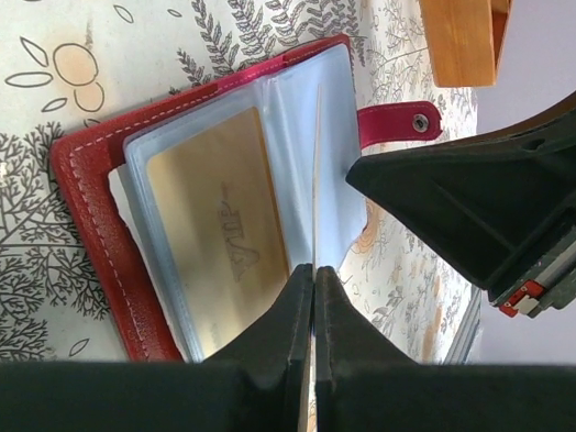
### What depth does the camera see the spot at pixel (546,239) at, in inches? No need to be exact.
Around 7 inches

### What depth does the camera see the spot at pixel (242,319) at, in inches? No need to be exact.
Around 6 inches

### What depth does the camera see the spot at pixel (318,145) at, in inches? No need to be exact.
Around 8 inches

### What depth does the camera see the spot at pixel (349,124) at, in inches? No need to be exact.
Around 9 inches

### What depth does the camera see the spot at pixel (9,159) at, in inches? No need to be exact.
Around 4 inches

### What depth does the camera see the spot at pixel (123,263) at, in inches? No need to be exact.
Around 5 inches

